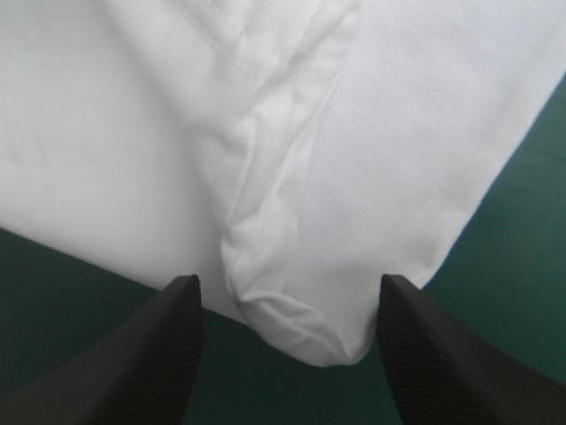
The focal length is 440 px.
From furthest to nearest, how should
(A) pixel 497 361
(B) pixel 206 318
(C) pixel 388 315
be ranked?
1. (B) pixel 206 318
2. (C) pixel 388 315
3. (A) pixel 497 361

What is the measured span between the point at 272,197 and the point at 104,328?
0.08 m

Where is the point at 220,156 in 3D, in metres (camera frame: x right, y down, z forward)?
(-0.018, -0.011, 0.130)

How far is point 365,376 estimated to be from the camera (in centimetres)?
15.5

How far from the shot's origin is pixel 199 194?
137 mm

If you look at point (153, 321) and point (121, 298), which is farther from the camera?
point (121, 298)

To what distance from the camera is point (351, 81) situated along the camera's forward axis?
128mm

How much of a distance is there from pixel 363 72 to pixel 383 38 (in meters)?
0.01

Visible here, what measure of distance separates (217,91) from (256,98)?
11mm

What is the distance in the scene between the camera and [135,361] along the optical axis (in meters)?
0.08

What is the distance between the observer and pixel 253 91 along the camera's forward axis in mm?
126

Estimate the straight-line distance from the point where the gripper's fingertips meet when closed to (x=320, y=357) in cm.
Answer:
3.1

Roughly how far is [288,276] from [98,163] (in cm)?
7.0

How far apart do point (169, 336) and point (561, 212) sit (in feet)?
0.37

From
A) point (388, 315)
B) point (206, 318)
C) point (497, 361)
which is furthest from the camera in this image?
point (206, 318)

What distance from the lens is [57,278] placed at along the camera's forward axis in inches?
6.08

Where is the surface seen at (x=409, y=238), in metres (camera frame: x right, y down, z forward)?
(0.040, 0.015, 0.138)

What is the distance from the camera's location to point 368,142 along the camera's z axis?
131 mm

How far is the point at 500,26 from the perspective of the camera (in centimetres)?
11.8

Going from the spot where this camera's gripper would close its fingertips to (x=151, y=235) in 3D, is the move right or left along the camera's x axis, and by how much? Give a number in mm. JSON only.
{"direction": "left", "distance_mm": 43}

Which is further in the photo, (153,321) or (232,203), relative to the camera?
(232,203)

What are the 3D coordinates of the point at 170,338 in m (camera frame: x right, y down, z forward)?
(-0.024, 0.032, 0.095)

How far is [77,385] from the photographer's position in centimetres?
7.0

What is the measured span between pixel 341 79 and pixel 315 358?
8.8cm

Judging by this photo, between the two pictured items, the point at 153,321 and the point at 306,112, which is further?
the point at 306,112

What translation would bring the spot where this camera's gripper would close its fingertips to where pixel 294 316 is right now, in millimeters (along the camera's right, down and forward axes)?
(2, 7, 15)

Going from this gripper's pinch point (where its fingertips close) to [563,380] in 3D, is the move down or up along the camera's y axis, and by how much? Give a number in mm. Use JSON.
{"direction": "down", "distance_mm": 30}
